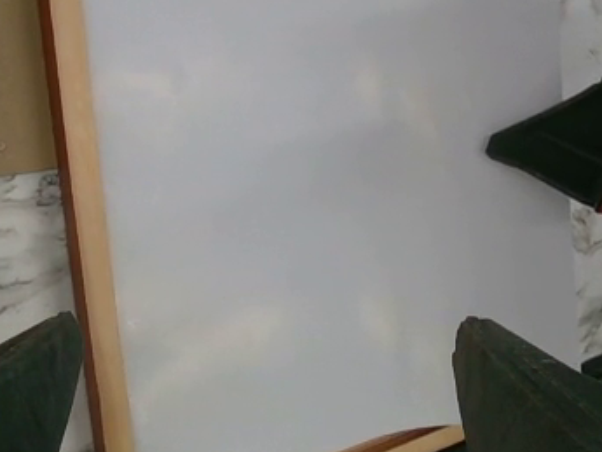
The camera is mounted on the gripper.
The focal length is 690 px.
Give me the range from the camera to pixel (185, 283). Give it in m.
0.371m
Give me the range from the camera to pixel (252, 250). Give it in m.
0.393m
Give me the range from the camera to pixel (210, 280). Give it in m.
0.379m
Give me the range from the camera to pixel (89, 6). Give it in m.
0.339m
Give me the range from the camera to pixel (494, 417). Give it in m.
0.119m
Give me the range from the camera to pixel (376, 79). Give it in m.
0.441m
